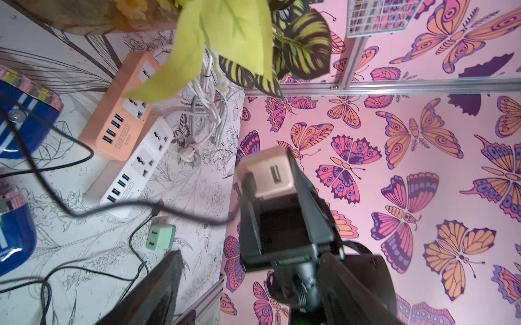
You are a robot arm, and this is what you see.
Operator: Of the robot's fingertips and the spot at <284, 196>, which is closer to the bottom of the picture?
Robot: The robot's fingertips are closer to the bottom edge than the spot at <284, 196>.
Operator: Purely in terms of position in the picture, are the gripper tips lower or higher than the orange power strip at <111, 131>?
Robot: The gripper tips are lower in the picture.
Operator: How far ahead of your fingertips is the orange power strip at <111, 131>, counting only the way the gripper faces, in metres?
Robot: The approach-axis offset between the TCP and the orange power strip at <111, 131> is 0.164 m.
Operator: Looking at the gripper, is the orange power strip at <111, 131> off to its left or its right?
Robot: Measured against the claw, the orange power strip at <111, 131> lies left.
